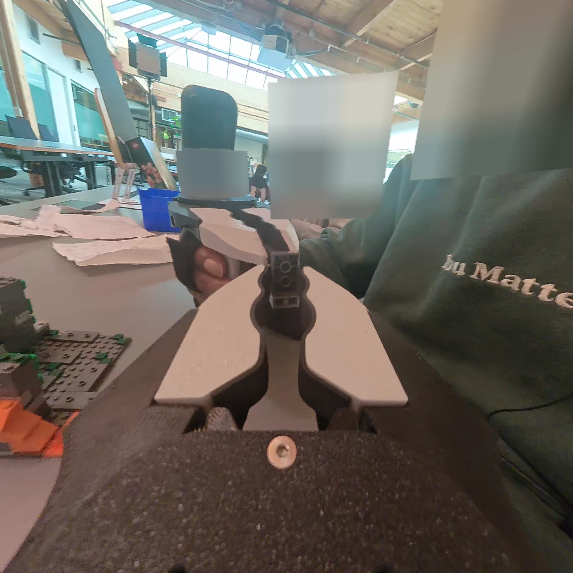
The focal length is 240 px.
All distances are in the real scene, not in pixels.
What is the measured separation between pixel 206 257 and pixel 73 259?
15.20 inches

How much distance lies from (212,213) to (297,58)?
17.381 ft

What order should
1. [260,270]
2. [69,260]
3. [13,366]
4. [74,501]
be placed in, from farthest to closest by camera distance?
1. [69,260]
2. [13,366]
3. [260,270]
4. [74,501]

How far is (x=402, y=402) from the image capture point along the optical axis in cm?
6.3

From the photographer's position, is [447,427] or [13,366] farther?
[13,366]

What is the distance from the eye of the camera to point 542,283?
18.1cm

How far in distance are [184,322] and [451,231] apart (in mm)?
281

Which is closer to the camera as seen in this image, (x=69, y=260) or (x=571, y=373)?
(x=571, y=373)

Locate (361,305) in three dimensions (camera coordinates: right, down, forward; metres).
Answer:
(0.031, 0.008, 0.098)

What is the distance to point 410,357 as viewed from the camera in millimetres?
75

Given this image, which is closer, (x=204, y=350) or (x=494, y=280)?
(x=204, y=350)

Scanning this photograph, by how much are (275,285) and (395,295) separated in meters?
0.215

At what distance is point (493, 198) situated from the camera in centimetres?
22.3

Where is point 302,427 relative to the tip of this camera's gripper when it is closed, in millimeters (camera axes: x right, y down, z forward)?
(15, 136, 72)

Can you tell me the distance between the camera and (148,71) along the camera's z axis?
7.714 feet

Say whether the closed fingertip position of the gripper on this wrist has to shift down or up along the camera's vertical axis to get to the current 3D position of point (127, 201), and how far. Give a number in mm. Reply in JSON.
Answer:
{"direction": "up", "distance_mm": 347}

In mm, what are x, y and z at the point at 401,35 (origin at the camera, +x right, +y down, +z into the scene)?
(1789, -3900, 3737)

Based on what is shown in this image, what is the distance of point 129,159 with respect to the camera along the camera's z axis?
2.942 feet

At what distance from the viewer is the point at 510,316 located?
0.644ft

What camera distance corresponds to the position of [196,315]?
3.54 inches

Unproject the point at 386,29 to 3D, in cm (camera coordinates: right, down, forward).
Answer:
(151.9, -392.9, 367.0)

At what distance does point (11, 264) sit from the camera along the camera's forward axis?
0.382 meters

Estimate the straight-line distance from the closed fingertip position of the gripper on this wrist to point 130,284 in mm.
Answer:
351

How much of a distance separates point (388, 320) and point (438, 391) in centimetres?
25.2

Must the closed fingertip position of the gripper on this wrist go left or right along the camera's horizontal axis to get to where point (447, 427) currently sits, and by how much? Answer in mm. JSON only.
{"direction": "right", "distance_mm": 40}

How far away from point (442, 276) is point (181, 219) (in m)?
0.253

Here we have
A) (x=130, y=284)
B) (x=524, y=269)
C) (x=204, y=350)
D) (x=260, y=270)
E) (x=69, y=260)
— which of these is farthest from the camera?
(x=69, y=260)
